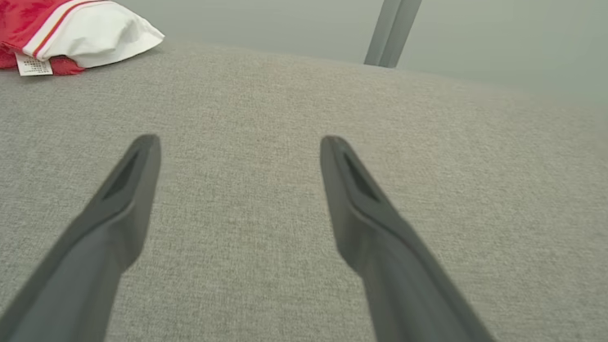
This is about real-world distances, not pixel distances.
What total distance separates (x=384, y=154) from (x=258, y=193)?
0.377 ft

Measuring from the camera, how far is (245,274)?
0.216m

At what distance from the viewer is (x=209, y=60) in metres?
0.392

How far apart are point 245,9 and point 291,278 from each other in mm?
553

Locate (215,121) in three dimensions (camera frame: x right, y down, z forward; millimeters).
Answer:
(-68, -39, 306)

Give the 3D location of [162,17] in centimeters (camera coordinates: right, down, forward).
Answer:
(-24.0, -26.5, 63.5)

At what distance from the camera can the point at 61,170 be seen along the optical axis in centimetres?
23.2

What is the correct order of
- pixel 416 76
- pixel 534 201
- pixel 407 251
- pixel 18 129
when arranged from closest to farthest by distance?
1. pixel 407 251
2. pixel 18 129
3. pixel 534 201
4. pixel 416 76

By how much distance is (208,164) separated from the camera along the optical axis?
267 millimetres

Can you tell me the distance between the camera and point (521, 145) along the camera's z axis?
0.384 m

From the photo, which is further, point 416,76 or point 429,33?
point 429,33

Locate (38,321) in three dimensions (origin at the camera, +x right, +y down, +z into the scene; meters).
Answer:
(-0.041, 0.024, 0.058)

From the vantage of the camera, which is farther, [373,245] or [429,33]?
[429,33]

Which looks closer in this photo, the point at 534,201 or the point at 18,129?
the point at 18,129

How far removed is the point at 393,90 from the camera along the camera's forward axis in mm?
422

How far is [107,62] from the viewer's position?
330 mm

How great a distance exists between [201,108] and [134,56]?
113mm

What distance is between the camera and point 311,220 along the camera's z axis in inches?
10.01

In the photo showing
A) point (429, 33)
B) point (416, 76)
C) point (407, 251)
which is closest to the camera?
point (407, 251)

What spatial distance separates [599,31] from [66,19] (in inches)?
35.34

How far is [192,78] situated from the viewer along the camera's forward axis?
1.159 ft

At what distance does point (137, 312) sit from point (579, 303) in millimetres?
243

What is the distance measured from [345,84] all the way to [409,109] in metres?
0.065
